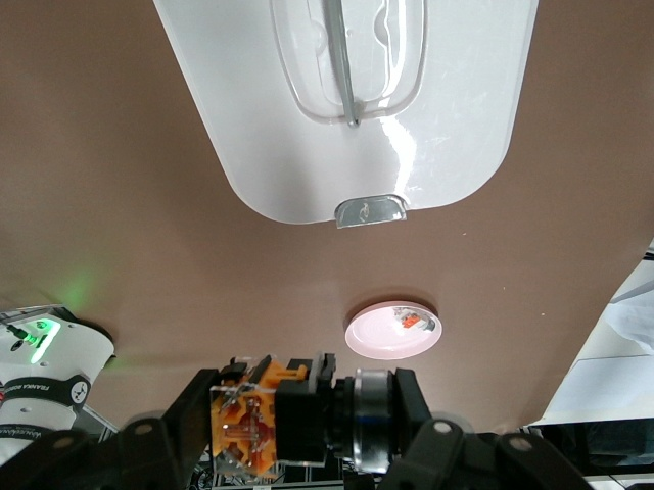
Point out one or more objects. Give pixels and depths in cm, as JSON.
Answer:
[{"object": "switch", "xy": [268, 417], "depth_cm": 14.1}]

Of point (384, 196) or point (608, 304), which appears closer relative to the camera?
point (384, 196)

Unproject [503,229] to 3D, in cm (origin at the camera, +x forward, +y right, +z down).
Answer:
(58.1, 25.5, -3.0)

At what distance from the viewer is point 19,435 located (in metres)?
0.620

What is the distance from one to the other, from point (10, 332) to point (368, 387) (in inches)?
32.31

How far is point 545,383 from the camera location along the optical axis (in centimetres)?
93.9

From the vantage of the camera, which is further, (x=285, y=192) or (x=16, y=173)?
(x=16, y=173)

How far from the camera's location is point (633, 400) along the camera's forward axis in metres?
1.042

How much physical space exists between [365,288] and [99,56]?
0.480 m

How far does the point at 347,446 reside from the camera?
14.2 cm

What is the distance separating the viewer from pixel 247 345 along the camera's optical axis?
0.799 m

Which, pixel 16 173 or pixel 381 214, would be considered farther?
pixel 16 173

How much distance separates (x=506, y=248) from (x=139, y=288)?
599 mm

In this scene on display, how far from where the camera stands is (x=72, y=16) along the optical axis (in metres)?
0.379

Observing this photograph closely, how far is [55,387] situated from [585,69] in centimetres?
89.8

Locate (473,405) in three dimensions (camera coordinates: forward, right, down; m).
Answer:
(1.025, 0.373, 0.408)

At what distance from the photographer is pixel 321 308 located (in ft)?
2.336

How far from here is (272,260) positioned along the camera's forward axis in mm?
621
